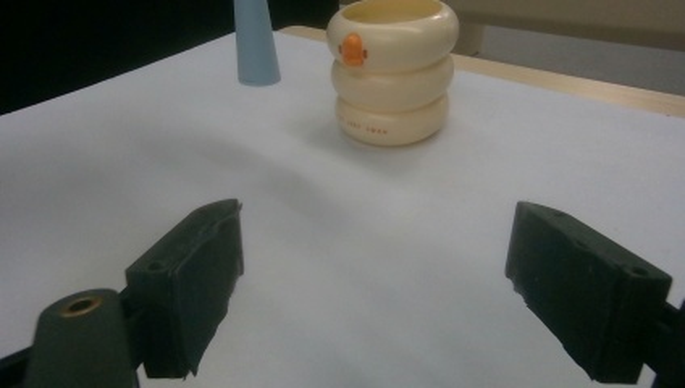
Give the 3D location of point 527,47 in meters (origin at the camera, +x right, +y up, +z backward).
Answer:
(1.099, 0.866, -2.067)

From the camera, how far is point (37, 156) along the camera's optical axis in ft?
1.126

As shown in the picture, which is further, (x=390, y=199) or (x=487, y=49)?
(x=487, y=49)

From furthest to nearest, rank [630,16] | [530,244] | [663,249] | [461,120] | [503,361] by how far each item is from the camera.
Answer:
[630,16] → [461,120] → [663,249] → [503,361] → [530,244]

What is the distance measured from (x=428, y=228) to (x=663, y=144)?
0.701 ft

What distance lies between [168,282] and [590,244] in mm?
84

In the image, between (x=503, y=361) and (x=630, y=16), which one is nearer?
(x=503, y=361)

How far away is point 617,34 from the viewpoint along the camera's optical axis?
1293mm

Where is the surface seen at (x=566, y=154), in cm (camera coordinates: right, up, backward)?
(18.1, 3.2, -28.1)

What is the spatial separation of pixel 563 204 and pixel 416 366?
0.513 ft

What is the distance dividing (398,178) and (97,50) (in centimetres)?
55.1

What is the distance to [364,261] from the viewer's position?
219 mm

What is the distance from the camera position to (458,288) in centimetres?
19.9

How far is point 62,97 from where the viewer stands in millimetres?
445

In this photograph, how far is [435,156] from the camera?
0.293m

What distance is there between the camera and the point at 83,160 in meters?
0.333

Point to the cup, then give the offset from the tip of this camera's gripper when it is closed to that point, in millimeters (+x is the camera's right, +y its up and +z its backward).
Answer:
(391, 73), offset (29, 98, -154)

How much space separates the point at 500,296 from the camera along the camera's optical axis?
0.192 metres
